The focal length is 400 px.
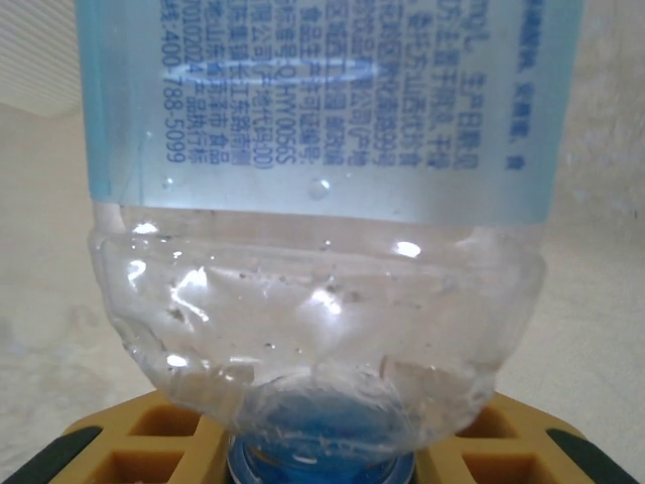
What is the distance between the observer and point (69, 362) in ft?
0.936

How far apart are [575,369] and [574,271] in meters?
0.046

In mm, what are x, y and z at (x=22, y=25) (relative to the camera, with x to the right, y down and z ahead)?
(-184, -132, 244)

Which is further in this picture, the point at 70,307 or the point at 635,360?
the point at 70,307

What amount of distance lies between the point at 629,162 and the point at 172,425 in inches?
8.63

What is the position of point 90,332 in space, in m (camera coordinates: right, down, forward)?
(-0.165, 0.066, 0.282)

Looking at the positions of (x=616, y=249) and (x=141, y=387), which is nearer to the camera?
(x=616, y=249)

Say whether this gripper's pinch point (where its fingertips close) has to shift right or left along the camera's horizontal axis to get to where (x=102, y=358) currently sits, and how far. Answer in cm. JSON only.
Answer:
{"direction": "left", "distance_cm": 15.3}

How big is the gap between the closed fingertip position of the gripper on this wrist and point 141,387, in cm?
21.6

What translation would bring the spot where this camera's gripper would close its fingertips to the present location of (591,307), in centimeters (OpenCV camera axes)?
(12.6, -0.2, 9.1)

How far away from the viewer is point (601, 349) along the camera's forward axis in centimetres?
18.1

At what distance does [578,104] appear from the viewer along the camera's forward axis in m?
0.196

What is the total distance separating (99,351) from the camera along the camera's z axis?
10.92 inches

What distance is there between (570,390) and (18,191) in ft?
1.335

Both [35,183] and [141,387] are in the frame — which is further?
[35,183]

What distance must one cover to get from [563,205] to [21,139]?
0.400 m

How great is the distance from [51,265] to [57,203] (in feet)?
0.160

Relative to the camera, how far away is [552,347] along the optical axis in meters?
0.188

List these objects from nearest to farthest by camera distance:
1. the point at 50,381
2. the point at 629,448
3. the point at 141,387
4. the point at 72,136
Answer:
1. the point at 629,448
2. the point at 141,387
3. the point at 50,381
4. the point at 72,136

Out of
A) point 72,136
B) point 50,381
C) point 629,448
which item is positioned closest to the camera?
point 629,448

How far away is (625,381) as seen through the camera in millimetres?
177

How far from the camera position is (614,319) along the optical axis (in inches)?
7.13

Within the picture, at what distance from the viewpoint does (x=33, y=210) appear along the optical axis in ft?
1.036

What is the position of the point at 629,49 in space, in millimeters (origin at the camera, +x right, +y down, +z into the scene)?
(150, -92, 192)

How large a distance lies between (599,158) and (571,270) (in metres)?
0.056

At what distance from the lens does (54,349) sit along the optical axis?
0.291 meters

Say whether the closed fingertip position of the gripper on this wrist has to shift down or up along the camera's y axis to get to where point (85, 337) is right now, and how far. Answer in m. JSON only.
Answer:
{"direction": "down", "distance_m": 0.036}
